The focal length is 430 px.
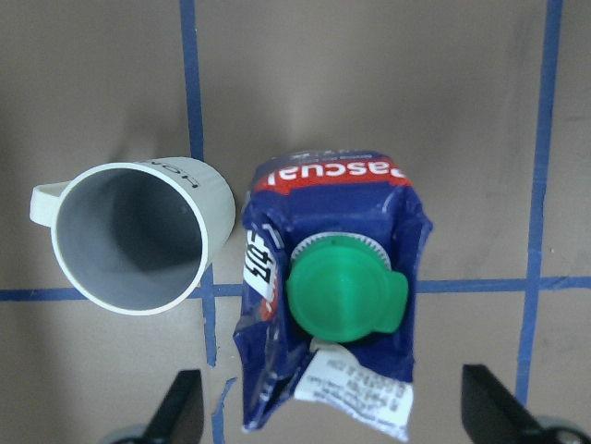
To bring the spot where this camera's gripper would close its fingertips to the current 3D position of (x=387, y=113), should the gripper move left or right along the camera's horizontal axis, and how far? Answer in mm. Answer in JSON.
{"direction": "right", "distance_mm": 50}

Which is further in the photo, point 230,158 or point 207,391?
point 207,391

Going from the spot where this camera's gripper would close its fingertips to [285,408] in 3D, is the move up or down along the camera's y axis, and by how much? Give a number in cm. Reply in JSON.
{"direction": "down", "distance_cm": 9.4}

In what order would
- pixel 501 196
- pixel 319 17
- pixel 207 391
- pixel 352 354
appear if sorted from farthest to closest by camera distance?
pixel 207 391, pixel 501 196, pixel 319 17, pixel 352 354

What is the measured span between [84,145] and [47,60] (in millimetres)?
62

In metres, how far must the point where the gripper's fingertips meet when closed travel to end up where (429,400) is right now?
0.222

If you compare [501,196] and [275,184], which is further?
[501,196]

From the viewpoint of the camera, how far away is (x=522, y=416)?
11.1 centimetres

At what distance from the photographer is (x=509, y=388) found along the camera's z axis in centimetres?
33.8

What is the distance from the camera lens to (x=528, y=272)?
0.317 m

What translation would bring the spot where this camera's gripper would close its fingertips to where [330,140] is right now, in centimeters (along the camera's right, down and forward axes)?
(1.1, -11.5, 14.2)

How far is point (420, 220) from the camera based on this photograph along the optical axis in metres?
0.128

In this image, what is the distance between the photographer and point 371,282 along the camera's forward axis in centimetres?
12.1

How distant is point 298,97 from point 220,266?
0.137 meters

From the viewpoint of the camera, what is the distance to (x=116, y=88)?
0.300 meters

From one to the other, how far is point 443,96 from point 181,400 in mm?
255

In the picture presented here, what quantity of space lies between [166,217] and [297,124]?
119 mm

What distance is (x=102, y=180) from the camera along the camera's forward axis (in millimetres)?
241

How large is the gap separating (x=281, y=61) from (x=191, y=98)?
0.221 feet

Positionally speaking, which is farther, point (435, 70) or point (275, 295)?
point (435, 70)

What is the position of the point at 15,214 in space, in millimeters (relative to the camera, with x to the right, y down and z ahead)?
(-214, -6, 324)

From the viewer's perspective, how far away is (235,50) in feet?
0.958

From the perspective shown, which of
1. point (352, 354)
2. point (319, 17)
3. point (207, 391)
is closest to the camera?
point (352, 354)

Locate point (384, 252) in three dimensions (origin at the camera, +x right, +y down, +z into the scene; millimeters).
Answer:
(26, 9, 128)

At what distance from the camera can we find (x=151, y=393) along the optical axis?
0.352 metres

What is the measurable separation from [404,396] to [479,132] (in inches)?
9.04

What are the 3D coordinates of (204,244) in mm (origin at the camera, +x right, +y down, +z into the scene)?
(-49, 12, 225)
